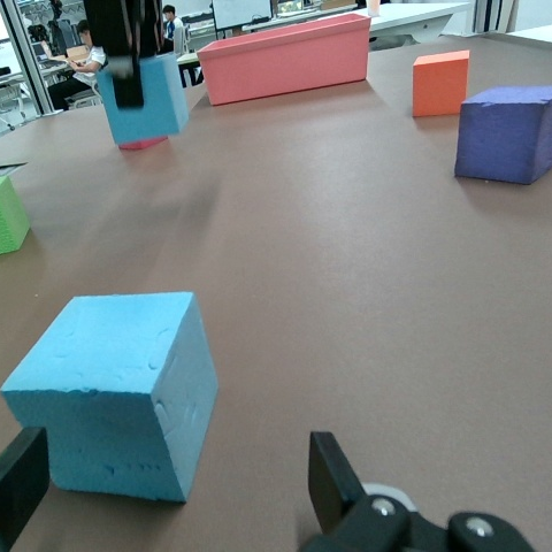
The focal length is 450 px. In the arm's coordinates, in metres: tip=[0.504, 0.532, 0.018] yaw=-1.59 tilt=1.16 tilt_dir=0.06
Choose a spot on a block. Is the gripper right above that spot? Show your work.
Block: pixel (119, 380)
Where the gripper would land: (182, 439)
Offset right in the image ≈ -0.015 m
Offset up in the image ≈ 0.003 m
Image right, in the arm's axes = (cos(yaw), sin(yaw)) = (cos(-1.59), sin(-1.59)) = (-0.019, -1.000)
Image up, in the arm's axes = (-sin(yaw), cos(yaw)) = (1.000, -0.019)
Move = offset right * image right + offset up * image up = -0.015 * (-0.019, -1.000) + 0.003 * (1.000, -0.019) = (0.003, 0.015) m
Target = tip + move = (0.504, 0.532) + (0.003, 0.015) = (0.507, 0.547) m
Distance to move = sqrt(0.003^2 + 0.015^2) = 0.015 m
Lined up (within 0.02 m)? 0.015 < 0.02, so yes
